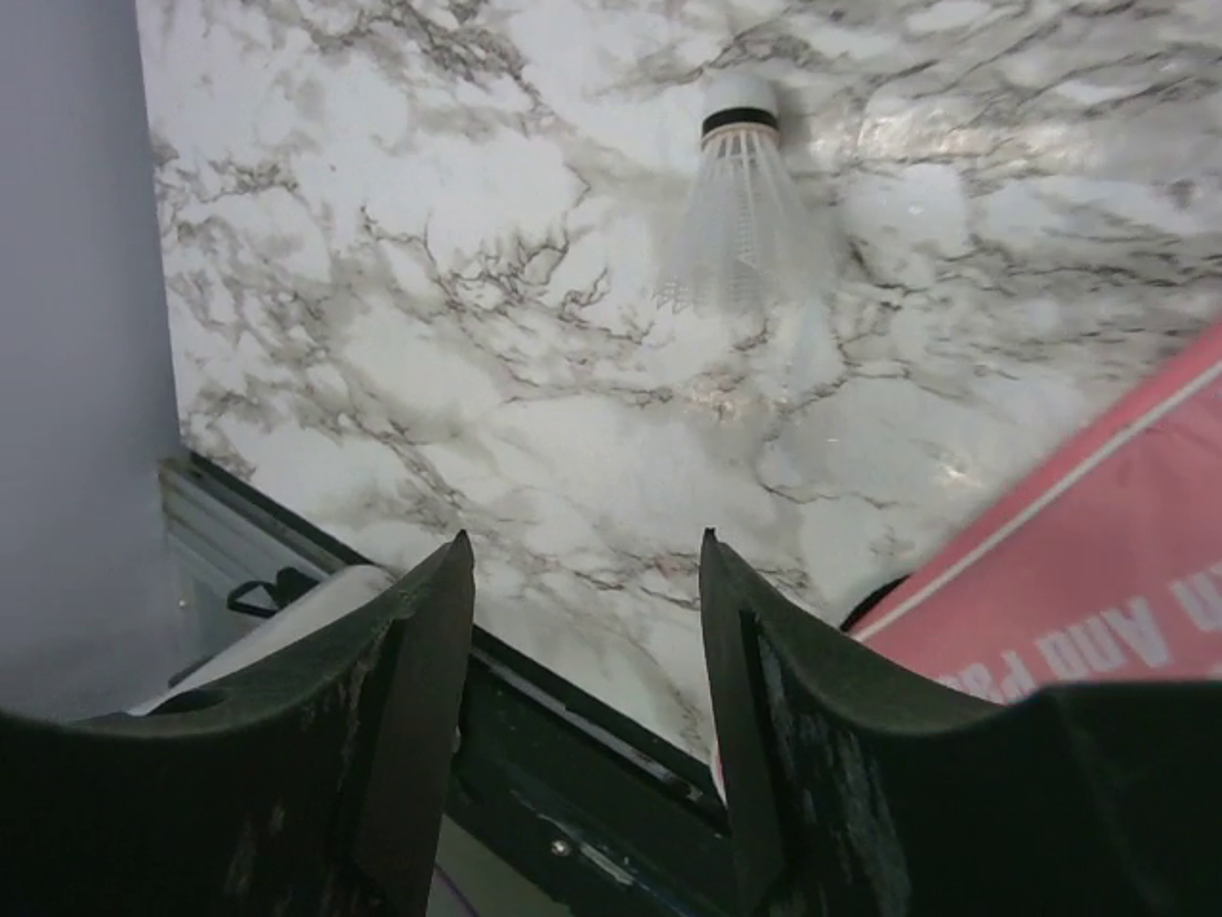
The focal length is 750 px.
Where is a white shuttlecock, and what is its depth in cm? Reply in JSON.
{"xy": [739, 256], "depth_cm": 28.7}
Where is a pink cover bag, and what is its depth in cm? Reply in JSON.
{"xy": [1089, 577], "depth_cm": 21.7}
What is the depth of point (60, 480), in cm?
59.1
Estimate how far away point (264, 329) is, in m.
0.502
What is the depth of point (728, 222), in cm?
28.5
